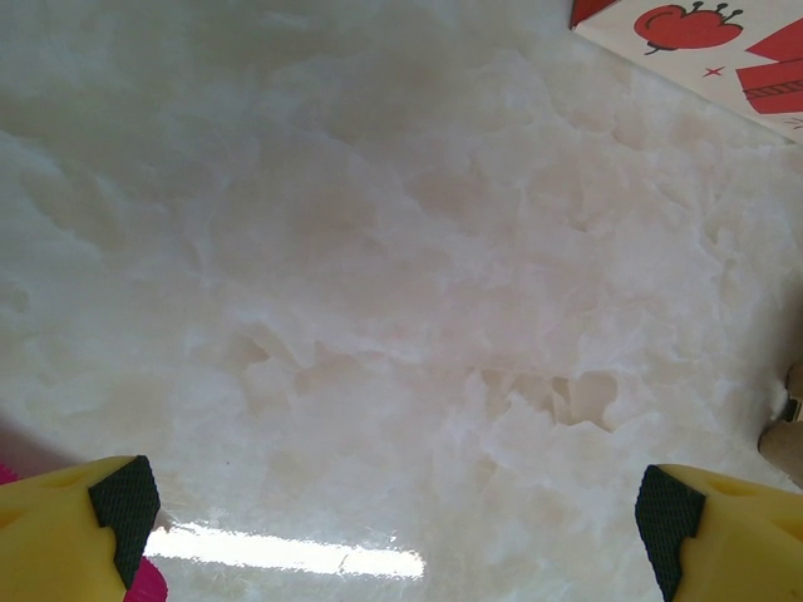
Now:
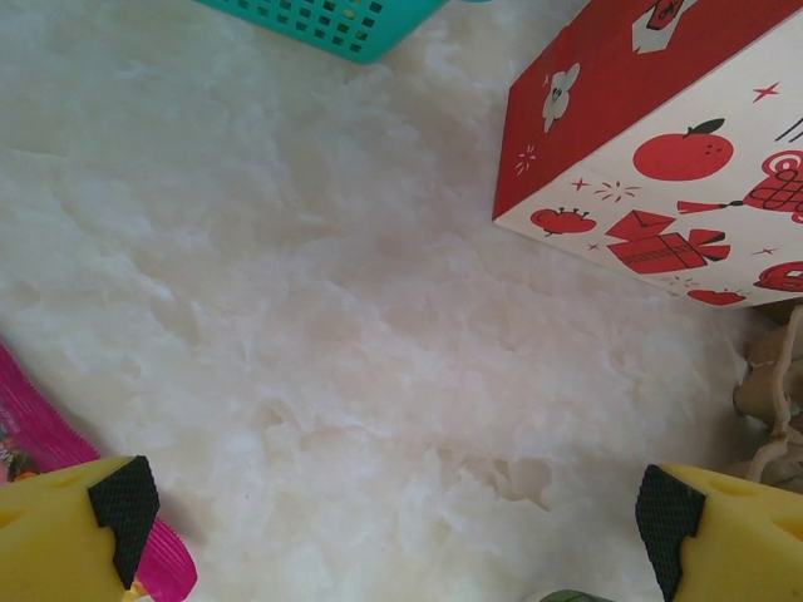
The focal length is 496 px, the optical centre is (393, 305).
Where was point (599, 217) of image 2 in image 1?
[749, 21]
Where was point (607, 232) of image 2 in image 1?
[751, 48]
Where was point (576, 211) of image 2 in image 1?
[721, 8]
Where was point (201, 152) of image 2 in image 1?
out of view
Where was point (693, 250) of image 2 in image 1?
out of view
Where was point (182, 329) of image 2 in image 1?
[88, 225]
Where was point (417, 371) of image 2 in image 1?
[457, 268]
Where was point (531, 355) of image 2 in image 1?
[607, 236]
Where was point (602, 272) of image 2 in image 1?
[708, 112]
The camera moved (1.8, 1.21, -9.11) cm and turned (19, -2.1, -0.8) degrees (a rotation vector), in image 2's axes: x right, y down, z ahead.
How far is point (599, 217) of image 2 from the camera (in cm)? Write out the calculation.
Match in image 1: (749, 21)
Lens distortion: small
Without the rotation = (749, 21) rotated by (-19, 2.1, 0.8) degrees = (736, 211)
Shift in x = 736 - 599 = 137 px
Pixels from centre = 736 - 393 = 343 px
Depth = (focal length · move right - pixels from centre · move ahead) / shift = (496 · 1.8 - 343 · (-9.11)) / 137 = (892.8 - (-3124.73)) / 137 = 4017.53 / 137 = 29.3 cm
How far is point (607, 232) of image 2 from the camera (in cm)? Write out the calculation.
Match in image 1: (751, 48)
Lens distortion: small
Without the rotation = (751, 48) rotated by (-19, 2.1, 0.8) degrees = (743, 233)
Shift in x = 743 - 607 = 136 px
Pixels from centre = 743 - 393 = 350 px
Depth = (focal length · move right - pixels from centre · move ahead) / shift = (496 · 1.8 - 350 · (-9.11)) / 136 = (892.8 - (-3188.5)) / 136 = 4081.3 / 136 = 30.0 cm
